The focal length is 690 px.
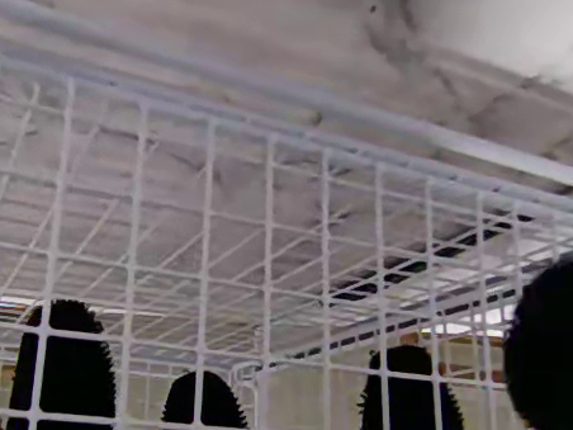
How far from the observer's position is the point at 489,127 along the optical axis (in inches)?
7.69

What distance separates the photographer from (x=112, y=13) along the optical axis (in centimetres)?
14.7

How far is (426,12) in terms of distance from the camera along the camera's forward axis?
15.0 centimetres

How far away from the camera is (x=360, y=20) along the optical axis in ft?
0.499

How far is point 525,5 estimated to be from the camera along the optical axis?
0.150 meters

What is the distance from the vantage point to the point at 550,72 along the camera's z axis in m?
0.172

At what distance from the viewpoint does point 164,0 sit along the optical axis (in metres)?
0.145

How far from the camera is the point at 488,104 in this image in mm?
184

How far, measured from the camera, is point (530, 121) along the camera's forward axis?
192 mm
